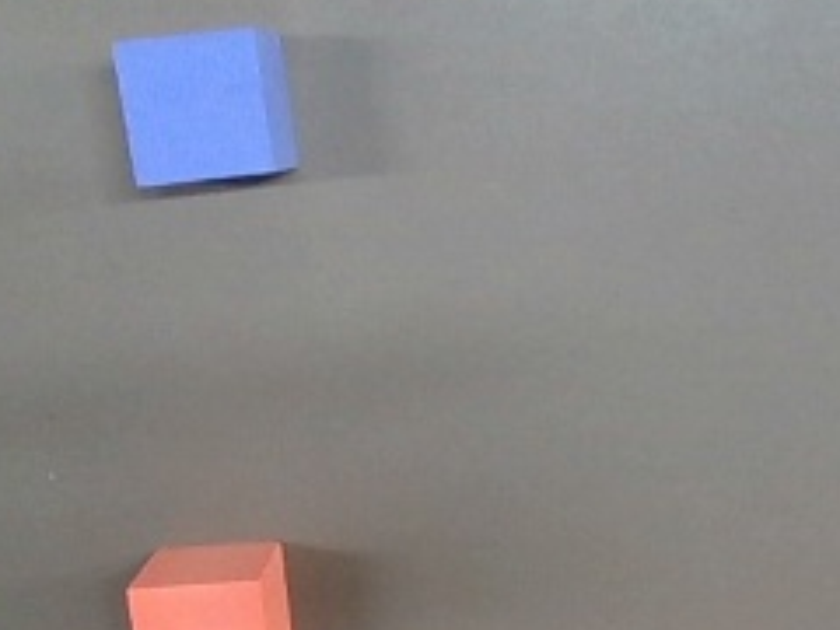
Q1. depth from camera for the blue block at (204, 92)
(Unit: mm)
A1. about 560 mm

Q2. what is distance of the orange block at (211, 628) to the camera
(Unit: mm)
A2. about 625 mm

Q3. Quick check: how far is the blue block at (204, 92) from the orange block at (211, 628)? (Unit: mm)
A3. about 240 mm

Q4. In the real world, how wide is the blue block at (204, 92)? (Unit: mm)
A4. about 68 mm

